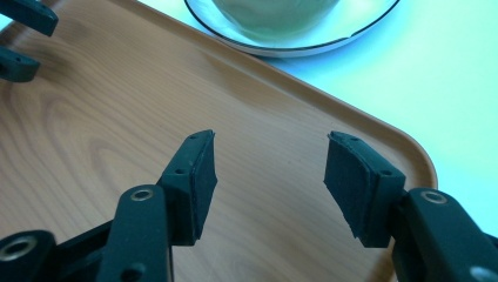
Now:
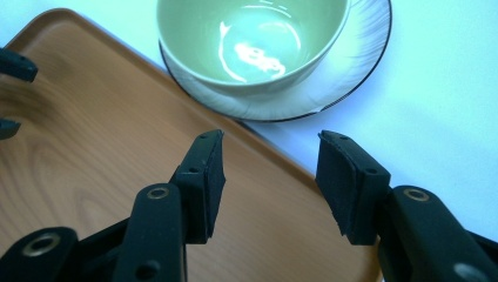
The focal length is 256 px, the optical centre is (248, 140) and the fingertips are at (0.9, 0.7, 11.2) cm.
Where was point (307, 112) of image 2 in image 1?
[336, 38]
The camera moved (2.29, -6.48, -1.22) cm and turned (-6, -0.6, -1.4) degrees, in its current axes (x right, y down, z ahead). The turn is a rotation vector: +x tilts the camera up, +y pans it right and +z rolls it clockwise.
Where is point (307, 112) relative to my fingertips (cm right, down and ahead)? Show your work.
Match in image 1: (336, 38)
Lens distortion: small
Corrected for the turn = (336, 38) rotated by (6, 0.6, 1.4) degrees = (346, 7)
Shift in y = 7 - 112 = -105 px
Pixels from centre = 7 - 140 = -133 px
Depth = (focal length × move down - pixels from centre × move ahead) / shift = (256 × (-6.48) - (-133) × (-1.22)) / (-105) = (-1658.88 - 162.26) / (-105) = -1821.14 / (-105) = 17.3 cm
Right of the camera = (x - centre x) × depth / focal length = (307 - 248) × 17.3 / 256 = 4.0 cm
Down from the camera = (y - centre y) × depth / focal length = (112 - 140) × 17.3 / 256 = -1.9 cm
Offset = (right, down, depth) - fingertips = (4.0, -1.9, 17.3) - (0.9, 0.7, 11.2) = (3.1, -2.6, 6.1) cm
Between the fingers? no
